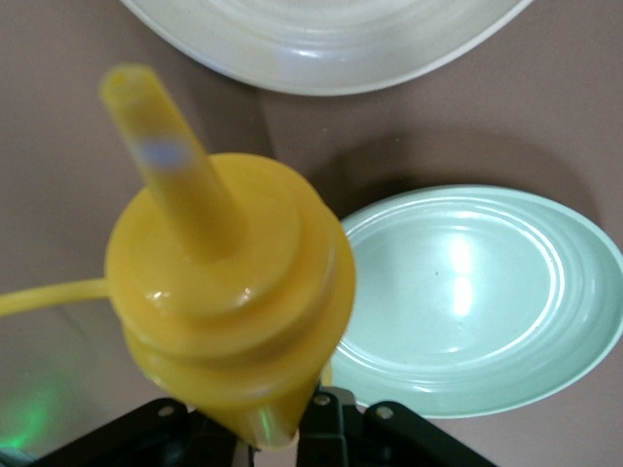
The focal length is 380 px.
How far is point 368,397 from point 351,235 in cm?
14.9

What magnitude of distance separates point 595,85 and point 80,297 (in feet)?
1.143

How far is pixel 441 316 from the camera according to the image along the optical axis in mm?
253

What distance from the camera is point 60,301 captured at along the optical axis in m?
0.293

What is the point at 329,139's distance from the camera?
0.634 feet

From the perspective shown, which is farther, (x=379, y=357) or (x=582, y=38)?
(x=379, y=357)

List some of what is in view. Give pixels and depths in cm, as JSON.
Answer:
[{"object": "yellow bottle", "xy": [229, 311], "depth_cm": 9.1}]

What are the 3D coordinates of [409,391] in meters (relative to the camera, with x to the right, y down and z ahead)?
(0.074, 0.122, 0.291)

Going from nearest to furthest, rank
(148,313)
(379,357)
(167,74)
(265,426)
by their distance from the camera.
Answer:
(148,313)
(265,426)
(167,74)
(379,357)

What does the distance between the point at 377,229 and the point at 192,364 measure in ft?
0.457

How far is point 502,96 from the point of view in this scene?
0.569ft

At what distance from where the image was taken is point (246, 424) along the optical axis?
10.7 centimetres

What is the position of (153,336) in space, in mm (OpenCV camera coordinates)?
(-36, 23, 85)

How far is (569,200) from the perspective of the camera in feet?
0.659

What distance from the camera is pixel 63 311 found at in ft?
0.984

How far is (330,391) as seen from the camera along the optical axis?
0.405ft

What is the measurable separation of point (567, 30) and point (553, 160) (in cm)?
5.9

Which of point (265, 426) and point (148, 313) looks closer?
point (148, 313)
